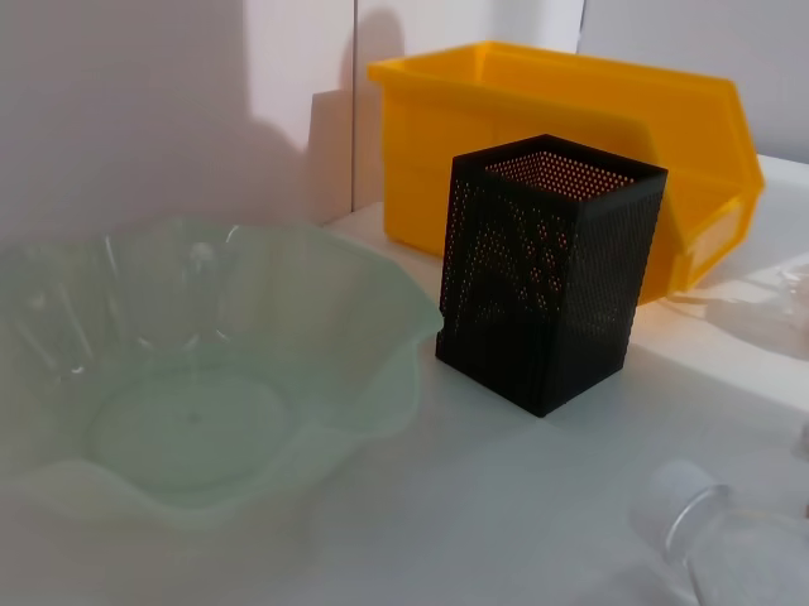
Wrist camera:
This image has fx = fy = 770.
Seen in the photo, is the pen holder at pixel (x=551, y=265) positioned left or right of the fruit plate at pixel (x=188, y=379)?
Right.
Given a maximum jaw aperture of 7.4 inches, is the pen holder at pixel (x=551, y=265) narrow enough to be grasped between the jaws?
Yes.
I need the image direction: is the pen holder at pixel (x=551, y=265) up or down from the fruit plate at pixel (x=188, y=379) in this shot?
Up.
